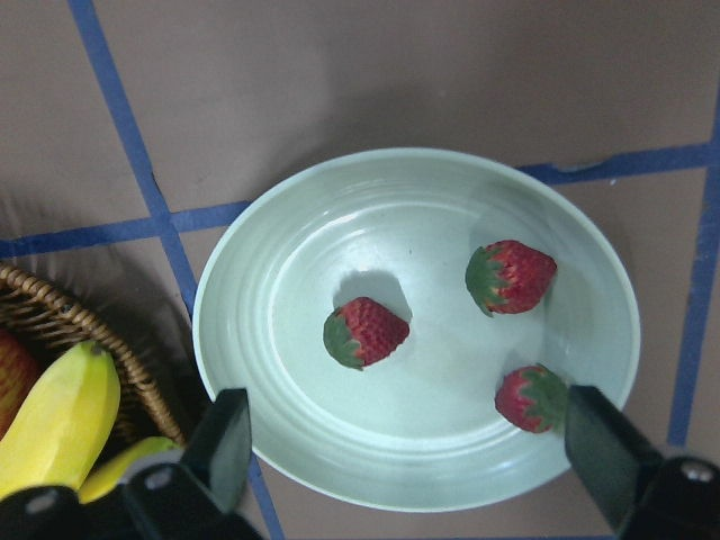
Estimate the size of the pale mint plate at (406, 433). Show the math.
Actual span ≈ 19.0 cm
Edge pixels: (196, 304), (638, 356)
Span in pixels = √((638 − 196)² + (356 − 304)²) = 445 px
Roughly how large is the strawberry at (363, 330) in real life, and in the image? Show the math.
Actual span ≈ 3.2 cm
Edge pixels: (335, 359), (386, 308)
Span in pixels = √((386 − 335)² + (359 − 308)²) = 72 px
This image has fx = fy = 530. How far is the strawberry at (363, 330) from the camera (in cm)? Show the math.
Distance = focal length × actual span ÷ span in pixels = 530 × 3.2 ÷ 72 = 23.6 cm
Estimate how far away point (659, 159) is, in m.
0.207
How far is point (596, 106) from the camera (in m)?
0.199
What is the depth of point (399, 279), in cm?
23.8
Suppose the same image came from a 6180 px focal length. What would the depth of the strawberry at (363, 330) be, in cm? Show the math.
Distance = focal length × actual span ÷ span in pixels = 6180 × 3.2 ÷ 72 = 274.7 cm
